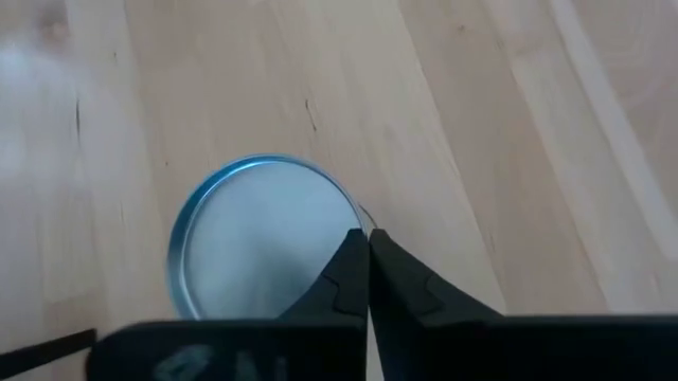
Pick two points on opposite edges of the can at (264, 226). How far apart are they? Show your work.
True span: about 7.0 cm
Endpoints: (176, 311), (323, 170)
Apparent span = sqrt((323 - 176)^2 + (311 - 170)^2) = 204 px
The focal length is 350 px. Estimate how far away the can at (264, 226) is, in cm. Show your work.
Distance = focal length * true span / apparent span = 350 * 7.0 / 204 = 12.0 cm
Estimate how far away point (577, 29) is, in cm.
19.4
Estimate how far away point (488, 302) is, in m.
0.183
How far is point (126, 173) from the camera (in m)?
0.231
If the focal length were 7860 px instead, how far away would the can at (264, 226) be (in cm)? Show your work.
Distance = focal length * true span / apparent span = 7860 * 7.0 / 204 = 269.7 cm
